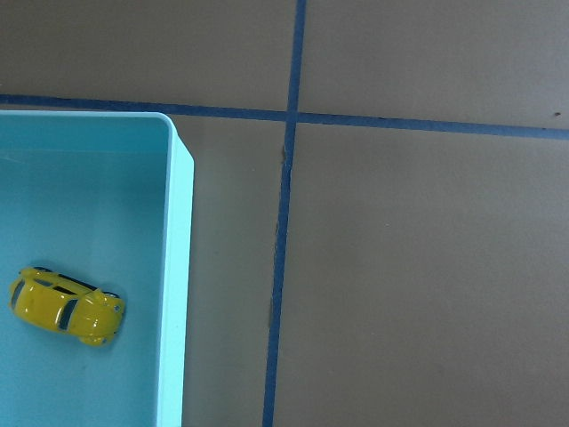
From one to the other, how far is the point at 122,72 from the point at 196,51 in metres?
0.078

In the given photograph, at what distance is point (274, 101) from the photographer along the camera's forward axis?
0.408 meters

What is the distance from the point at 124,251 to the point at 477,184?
1.145 ft

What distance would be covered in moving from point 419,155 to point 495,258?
0.123m

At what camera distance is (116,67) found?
41.4 centimetres

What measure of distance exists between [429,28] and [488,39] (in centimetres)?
5.9

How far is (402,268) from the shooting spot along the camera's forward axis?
0.396 meters

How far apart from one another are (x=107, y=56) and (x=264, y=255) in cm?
25.6

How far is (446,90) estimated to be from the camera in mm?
404

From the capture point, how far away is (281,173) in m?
0.404

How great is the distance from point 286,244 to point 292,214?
0.029m

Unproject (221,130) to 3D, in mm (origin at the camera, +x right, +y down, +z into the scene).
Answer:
(-63, -81, 407)

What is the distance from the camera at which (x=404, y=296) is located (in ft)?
1.293

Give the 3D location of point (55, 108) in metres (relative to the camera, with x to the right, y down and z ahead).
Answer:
(-0.232, -0.104, 0.413)

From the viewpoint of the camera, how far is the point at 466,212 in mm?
397

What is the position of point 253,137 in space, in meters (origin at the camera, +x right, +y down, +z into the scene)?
(-0.031, -0.074, 0.406)

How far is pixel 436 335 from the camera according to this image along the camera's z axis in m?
0.391

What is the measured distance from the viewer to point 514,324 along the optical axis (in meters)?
0.390
